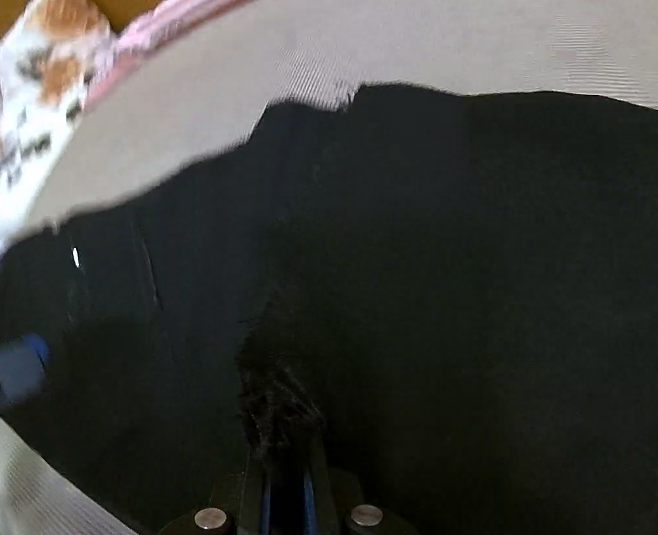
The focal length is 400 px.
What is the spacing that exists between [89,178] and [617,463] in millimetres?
499

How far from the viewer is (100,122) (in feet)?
1.62

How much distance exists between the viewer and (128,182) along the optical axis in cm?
32.5

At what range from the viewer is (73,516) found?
17.2 cm

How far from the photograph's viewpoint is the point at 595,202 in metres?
0.12

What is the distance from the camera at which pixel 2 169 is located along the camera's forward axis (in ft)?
1.99

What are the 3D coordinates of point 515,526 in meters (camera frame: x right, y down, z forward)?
(0.058, 0.071, 0.091)

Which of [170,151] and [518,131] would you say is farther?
[170,151]

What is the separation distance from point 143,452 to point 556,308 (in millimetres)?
191

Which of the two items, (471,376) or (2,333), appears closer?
(471,376)

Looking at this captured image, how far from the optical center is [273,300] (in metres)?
0.16

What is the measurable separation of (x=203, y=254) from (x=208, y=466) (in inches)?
3.94

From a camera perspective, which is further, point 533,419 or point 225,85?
point 225,85

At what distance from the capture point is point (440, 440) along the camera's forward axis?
0.11m

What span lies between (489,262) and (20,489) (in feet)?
1.15

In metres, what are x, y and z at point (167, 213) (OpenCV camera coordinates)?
(-0.089, -0.033, 0.213)

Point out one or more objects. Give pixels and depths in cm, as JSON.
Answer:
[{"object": "pants", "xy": [481, 285], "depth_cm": 12.9}]

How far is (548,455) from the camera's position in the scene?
9.7 cm
